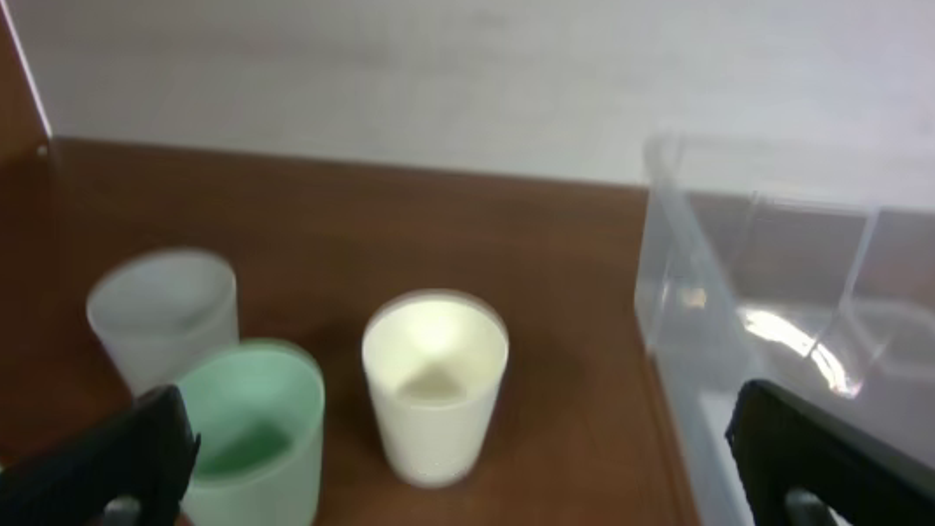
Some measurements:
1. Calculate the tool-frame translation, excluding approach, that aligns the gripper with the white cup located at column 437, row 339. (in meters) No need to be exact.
Shift 0.02 meters left and 0.15 meters down.
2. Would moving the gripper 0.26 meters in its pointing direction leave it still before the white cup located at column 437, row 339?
Nope.
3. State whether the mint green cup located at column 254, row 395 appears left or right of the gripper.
Left.
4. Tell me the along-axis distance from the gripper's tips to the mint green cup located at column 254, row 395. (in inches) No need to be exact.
Still 6 inches.
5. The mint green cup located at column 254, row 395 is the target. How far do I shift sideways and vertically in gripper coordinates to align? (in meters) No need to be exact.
You'd move 0.11 meters left and 0.15 meters down.
